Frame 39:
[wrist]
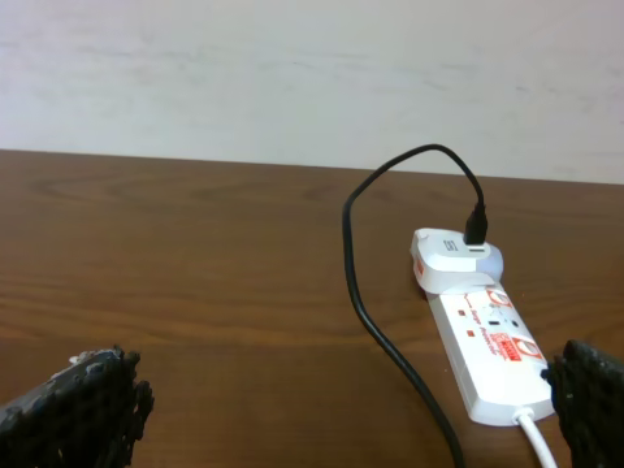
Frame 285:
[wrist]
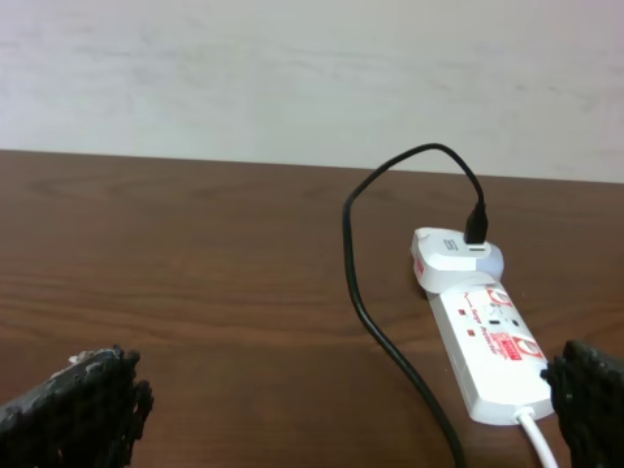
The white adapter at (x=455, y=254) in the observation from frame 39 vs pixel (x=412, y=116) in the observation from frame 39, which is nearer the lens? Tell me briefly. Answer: The white adapter at (x=455, y=254) in the observation from frame 39 is nearer the lens.
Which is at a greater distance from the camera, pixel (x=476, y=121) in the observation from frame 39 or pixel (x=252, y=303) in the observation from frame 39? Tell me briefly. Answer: Pixel (x=476, y=121) in the observation from frame 39 is further.
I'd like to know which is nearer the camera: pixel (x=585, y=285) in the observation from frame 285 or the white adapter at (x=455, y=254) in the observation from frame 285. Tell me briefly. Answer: The white adapter at (x=455, y=254) in the observation from frame 285 is nearer.
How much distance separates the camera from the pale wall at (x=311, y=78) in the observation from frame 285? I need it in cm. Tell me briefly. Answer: 55.9 cm.
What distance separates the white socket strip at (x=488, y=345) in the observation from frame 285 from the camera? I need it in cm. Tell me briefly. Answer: 29.5 cm from the camera.
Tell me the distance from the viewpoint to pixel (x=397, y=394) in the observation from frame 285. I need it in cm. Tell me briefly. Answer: Around 28.7 cm.
